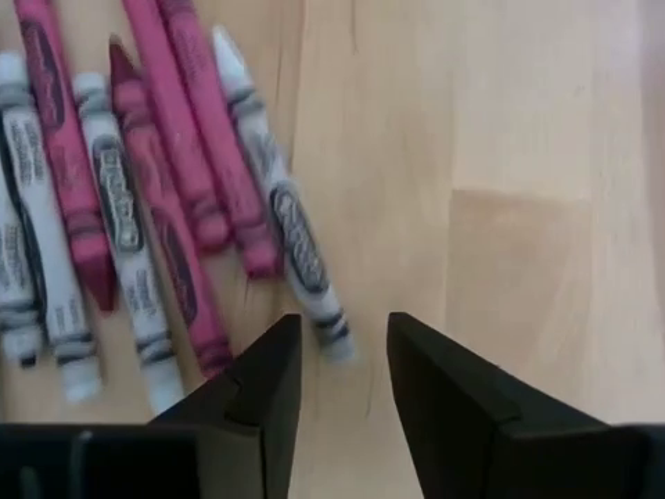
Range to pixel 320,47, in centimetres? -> 12.6
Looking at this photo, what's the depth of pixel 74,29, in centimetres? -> 11.2
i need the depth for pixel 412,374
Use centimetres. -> 8.9
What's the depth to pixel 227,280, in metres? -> 0.113
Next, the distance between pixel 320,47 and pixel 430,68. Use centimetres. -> 3.3
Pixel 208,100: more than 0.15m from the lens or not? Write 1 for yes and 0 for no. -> 0
